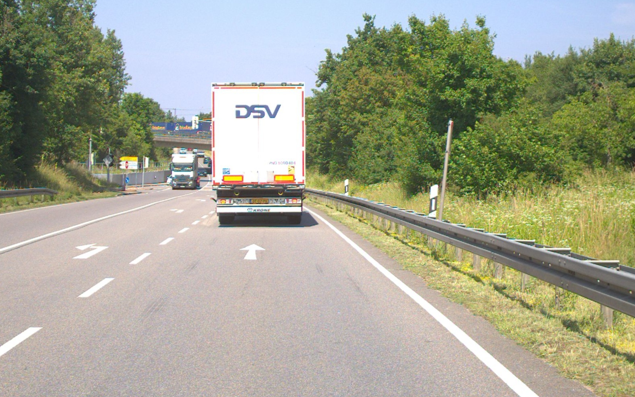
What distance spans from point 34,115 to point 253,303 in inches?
2428

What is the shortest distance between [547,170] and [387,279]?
69.7 ft

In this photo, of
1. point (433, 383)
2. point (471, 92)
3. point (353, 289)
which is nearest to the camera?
point (433, 383)

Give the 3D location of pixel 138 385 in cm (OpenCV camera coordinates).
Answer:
(-126, 130, 969)

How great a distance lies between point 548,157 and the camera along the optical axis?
39378 mm

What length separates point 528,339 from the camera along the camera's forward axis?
39.2 feet

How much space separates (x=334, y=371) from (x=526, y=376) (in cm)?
142

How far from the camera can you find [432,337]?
12.5m

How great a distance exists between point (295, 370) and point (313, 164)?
27.1 meters

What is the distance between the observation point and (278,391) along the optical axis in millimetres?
9456

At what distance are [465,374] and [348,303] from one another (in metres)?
5.44

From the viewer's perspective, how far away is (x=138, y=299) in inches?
634

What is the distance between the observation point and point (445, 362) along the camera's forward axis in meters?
10.8

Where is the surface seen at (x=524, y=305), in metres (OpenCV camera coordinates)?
(2.20, 1.12, 14.78)

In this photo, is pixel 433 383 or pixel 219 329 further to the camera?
pixel 219 329

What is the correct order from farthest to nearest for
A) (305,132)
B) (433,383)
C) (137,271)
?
(305,132) > (137,271) > (433,383)

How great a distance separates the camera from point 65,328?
515 inches

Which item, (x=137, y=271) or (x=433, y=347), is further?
(x=137, y=271)

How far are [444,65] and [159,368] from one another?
4386 cm

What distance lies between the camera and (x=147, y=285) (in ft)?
59.3

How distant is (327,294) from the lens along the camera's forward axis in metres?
17.0

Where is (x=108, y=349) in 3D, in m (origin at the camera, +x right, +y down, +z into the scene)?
(-1.75, 1.26, 11.63)

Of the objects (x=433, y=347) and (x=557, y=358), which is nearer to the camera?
(x=557, y=358)
